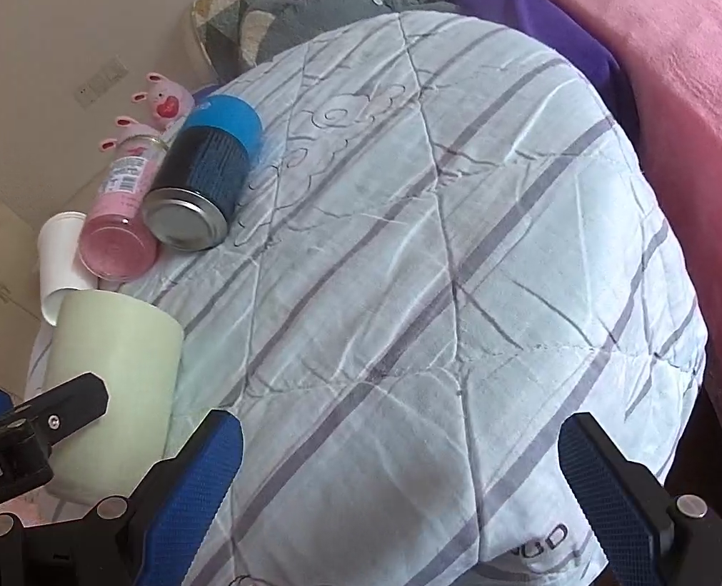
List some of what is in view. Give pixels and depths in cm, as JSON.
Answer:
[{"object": "white paper cup", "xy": [56, 254], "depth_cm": 31.8}, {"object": "pale green cup", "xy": [121, 375], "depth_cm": 18.6}, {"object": "blue-capped can", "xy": [206, 175], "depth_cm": 26.5}, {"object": "striped quilt", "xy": [442, 268], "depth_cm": 18.3}, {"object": "pink jar", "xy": [121, 225], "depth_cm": 28.8}]

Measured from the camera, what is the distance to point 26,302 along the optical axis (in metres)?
1.626

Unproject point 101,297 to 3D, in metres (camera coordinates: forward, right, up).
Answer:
(0.195, -0.132, -0.002)

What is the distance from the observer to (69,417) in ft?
0.448

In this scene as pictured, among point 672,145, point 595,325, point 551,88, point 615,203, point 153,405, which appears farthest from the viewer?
point 672,145

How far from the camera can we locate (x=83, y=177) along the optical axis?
1.528 meters

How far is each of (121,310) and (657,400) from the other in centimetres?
28.1

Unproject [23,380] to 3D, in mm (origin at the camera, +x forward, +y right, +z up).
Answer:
(1517, -1523, -374)

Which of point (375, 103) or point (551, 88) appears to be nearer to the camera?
point (551, 88)

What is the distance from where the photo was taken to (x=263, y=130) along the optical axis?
0.350m

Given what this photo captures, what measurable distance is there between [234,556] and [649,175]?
1.967 ft

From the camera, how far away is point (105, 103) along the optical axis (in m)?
1.277

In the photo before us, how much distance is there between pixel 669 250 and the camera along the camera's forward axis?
198 mm

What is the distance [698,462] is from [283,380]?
1.955ft

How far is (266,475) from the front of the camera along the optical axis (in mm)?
167

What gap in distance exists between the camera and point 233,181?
28.7cm

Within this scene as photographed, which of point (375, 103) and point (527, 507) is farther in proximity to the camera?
point (375, 103)

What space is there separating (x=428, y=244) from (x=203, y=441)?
0.430ft
